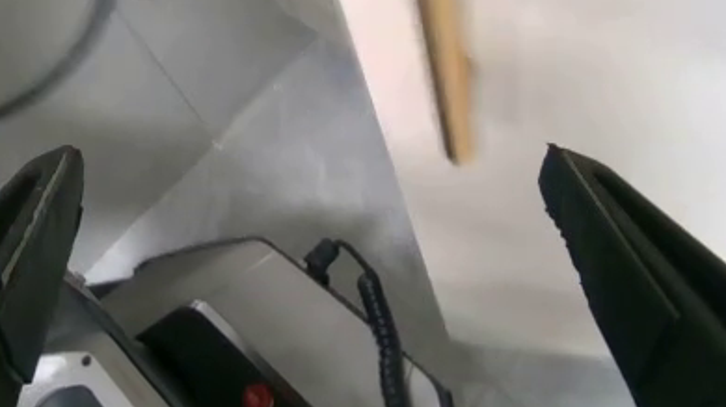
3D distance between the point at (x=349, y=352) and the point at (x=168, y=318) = 20.3 centimeters
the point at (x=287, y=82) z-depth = 110.7 centimeters
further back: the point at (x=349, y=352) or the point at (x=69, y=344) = the point at (x=349, y=352)
